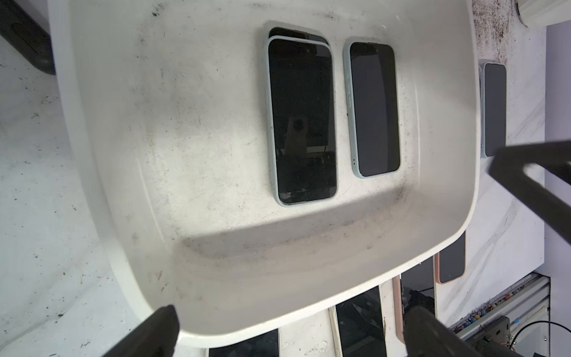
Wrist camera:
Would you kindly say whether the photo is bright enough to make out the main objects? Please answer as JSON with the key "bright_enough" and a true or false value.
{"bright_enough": true}
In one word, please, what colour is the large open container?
White
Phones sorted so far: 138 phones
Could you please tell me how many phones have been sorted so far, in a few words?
138 phones
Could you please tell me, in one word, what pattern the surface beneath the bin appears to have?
Marble
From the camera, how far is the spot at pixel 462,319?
~16.1 inches
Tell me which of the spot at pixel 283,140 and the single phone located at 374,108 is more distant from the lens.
the single phone located at 374,108
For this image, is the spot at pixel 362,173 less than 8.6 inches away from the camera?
no
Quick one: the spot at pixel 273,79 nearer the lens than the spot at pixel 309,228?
yes
